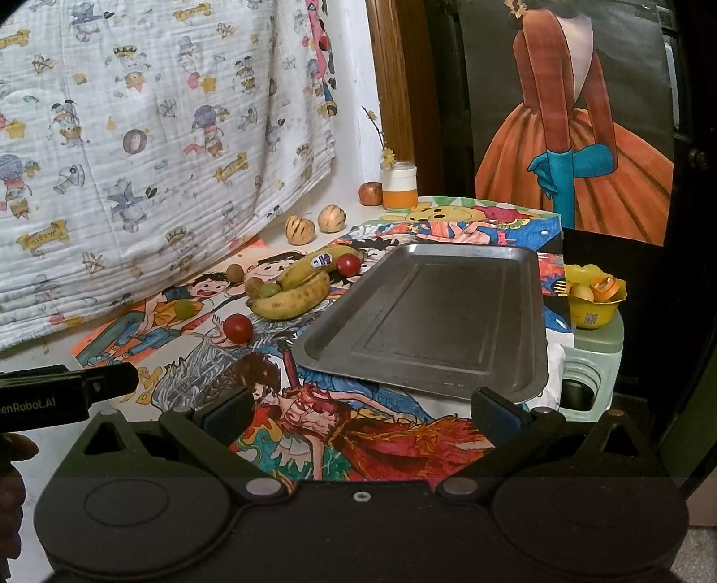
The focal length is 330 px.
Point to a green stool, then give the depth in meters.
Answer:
[591, 358], 0.651 meters

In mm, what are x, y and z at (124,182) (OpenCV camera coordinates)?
(-307, -163, 329)

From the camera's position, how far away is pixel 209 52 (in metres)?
0.361

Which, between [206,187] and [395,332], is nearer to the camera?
[395,332]

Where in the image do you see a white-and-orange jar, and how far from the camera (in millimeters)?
(398, 189), 694 millimeters

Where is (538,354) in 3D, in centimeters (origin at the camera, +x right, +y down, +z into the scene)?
(13.5, 3.5, 23.0)

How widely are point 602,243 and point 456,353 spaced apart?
79.9 centimetres

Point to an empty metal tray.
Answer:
[439, 314]

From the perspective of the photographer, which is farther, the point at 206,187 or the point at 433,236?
the point at 433,236

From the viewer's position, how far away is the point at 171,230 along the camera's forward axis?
40.5cm

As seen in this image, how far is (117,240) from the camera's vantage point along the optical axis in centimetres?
34.1

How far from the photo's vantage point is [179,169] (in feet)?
1.291

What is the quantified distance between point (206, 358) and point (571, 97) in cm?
96.3

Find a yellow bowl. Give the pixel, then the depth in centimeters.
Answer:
(593, 298), 64.1 centimeters

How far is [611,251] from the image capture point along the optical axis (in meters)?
0.746

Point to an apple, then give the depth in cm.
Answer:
(370,193), 76.0 cm

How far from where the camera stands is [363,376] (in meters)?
0.243

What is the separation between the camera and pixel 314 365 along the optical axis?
255 millimetres

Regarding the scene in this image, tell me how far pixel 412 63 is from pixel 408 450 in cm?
84.3

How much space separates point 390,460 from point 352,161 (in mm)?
746

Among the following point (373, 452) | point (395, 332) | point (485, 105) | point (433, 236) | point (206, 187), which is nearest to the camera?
point (373, 452)

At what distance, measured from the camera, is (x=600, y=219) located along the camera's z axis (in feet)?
2.384
